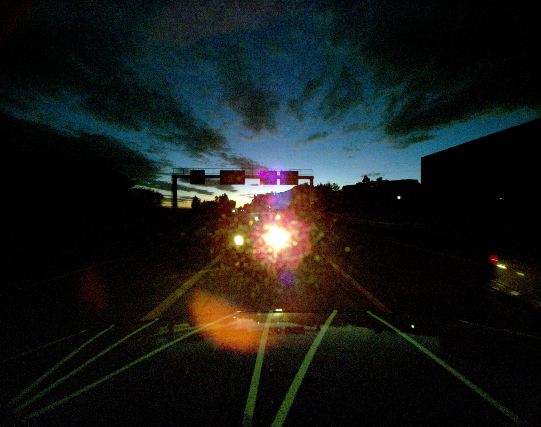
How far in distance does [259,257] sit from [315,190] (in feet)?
183

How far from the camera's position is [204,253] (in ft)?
26.0

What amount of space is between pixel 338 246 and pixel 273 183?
23.3 meters

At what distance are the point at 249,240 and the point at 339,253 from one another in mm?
3592

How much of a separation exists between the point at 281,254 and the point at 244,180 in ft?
86.0

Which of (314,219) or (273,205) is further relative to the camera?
(314,219)

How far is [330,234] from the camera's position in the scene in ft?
40.4

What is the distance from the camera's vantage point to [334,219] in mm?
17348

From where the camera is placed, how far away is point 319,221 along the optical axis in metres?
23.3

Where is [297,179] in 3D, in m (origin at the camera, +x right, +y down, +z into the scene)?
(4.21, -5.72, 30.28)

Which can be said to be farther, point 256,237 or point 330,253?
point 330,253

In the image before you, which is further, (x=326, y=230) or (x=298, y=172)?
(x=298, y=172)

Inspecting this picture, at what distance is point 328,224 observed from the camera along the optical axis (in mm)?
19866

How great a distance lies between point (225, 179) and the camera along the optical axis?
30.3 m

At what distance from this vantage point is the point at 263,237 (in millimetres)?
5614

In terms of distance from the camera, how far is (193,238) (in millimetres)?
12770

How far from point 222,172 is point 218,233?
17574 mm

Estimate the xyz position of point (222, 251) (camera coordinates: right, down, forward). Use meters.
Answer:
(-2.10, 1.54, 8.18)

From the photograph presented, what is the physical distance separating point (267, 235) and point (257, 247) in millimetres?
646

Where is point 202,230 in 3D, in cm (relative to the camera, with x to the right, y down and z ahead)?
(-657, 143, 1822)

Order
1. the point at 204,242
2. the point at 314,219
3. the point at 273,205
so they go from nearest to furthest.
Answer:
the point at 204,242, the point at 273,205, the point at 314,219

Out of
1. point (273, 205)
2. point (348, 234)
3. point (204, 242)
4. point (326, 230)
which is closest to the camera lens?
point (204, 242)

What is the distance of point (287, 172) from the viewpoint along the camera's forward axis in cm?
2973
